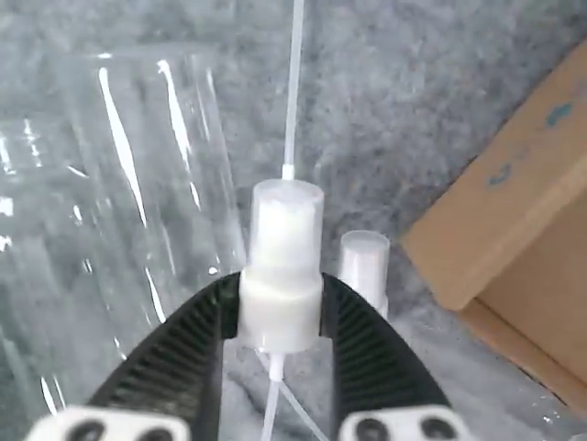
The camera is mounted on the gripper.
Between the spot at (157, 406) and the spot at (429, 252), which is nearer the lens?

the spot at (157, 406)

Quick one: depth of the spot at (535, 21)? Report lengths in inches.

5.7 inches

Which lies at the greater depth: the spot at (456, 373) or the spot at (470, 80)?

the spot at (456, 373)

Depth to the spot at (65, 267), please. Report lengths in inches.

6.6 inches

From the spot at (535, 21), how far is the spot at (65, 267)? Report lengths in inches.

7.8 inches

